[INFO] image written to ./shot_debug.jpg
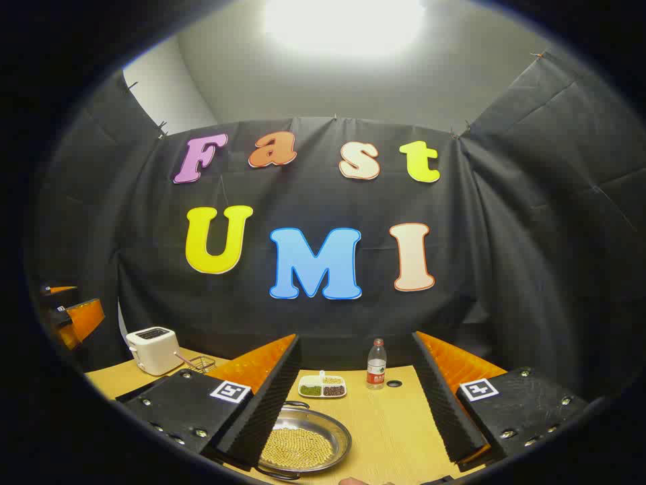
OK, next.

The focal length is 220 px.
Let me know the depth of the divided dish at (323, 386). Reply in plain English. Looking through the camera, the divided dish at (323, 386) is about 582 millimeters away.
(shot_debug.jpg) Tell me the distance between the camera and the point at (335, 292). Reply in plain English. Relative to the camera, the point at (335, 292) sits at a depth of 796 millimeters.
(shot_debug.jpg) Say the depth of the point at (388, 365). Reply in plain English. In camera coordinates, the point at (388, 365) has a depth of 722 millimeters.
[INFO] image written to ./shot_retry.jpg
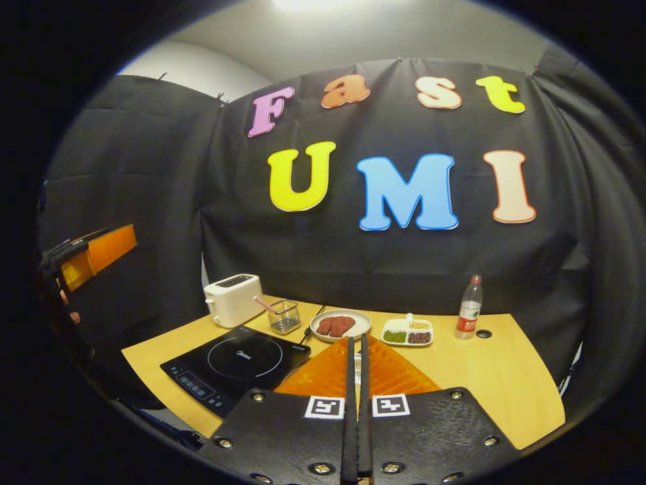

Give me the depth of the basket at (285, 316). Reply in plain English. The camera sees the basket at (285, 316) at a depth of 707 millimeters.
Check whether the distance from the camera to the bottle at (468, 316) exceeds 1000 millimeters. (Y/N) N
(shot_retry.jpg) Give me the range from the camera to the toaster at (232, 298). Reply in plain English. In camera coordinates, the toaster at (232, 298) has a depth of 677 millimeters.
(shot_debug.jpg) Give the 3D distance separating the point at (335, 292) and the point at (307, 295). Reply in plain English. The point at (307, 295) lies at a distance from the point at (335, 292) of about 110 millimeters.
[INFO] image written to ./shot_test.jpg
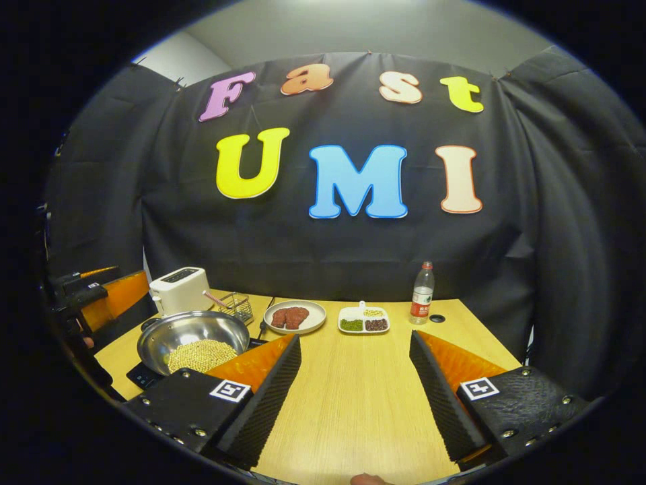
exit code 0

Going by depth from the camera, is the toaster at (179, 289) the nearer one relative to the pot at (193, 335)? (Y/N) N
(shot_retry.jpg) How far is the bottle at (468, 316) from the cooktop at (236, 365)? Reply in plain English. The direct distance between the bottle at (468, 316) and the cooktop at (236, 365) works out to 635 millimeters.
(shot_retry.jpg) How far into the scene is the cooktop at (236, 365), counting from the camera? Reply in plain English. The camera is separated from the cooktop at (236, 365) by 406 millimeters.
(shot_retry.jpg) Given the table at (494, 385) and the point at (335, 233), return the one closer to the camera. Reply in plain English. Between the table at (494, 385) and the point at (335, 233), the one closer to the camera is the table at (494, 385).
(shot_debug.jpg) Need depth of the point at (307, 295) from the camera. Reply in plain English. From the lens, the point at (307, 295) is about 801 millimeters away.
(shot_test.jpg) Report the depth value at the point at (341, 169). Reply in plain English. The point at (341, 169) is at a depth of 739 millimeters.
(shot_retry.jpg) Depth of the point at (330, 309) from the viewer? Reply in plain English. The estimated depth of the point at (330, 309) from the camera is 847 millimeters.
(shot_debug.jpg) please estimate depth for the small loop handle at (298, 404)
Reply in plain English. The small loop handle at (298, 404) is at a depth of 480 millimeters.
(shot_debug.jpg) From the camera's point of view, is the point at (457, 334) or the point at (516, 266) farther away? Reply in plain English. For the point at (516, 266) versus the point at (457, 334), the deeper object is the point at (457, 334).
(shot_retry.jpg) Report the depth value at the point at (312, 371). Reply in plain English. The image puts the point at (312, 371) at a depth of 93 millimeters.
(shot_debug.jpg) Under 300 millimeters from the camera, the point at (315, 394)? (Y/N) N
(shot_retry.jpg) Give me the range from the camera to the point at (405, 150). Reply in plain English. By my estimate, the point at (405, 150) is 688 millimeters from the camera.
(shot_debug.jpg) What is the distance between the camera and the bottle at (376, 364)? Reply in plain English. The depth of the bottle at (376, 364) is 569 millimeters.
